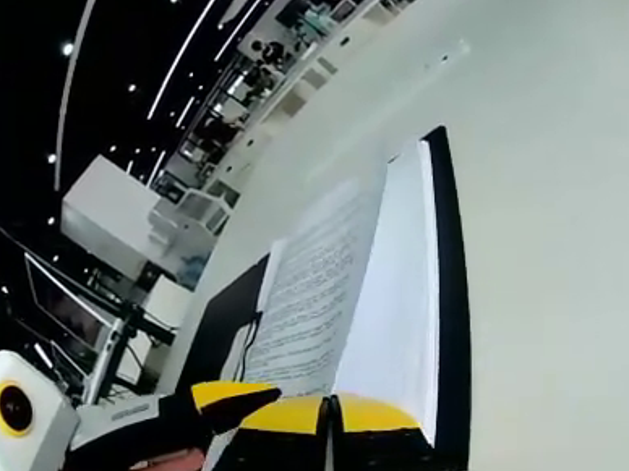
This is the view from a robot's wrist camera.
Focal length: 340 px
<question>How much distance separates the camera from the page at (334,259)?</question>
<answer>Estimated at 270 millimetres.</answer>
<question>Determine whether pixel (302,342) is located at a distance greater than 500 millimetres from the camera. Answer yes or no.</question>
<answer>no</answer>
<question>What's the camera depth reading for pixel (154,217)?</question>
<answer>3734 millimetres, roughly.</answer>
<question>Is pixel (480,316) in excess of 190 millimetres from the lens? Answer yes or no.</question>
<answer>no</answer>
<question>Pixel (422,316) is how far from the camera?</question>
<answer>Looks like 162 millimetres.</answer>
<question>What's the depth to pixel (130,182)?</question>
<answer>Estimated at 4517 millimetres.</answer>
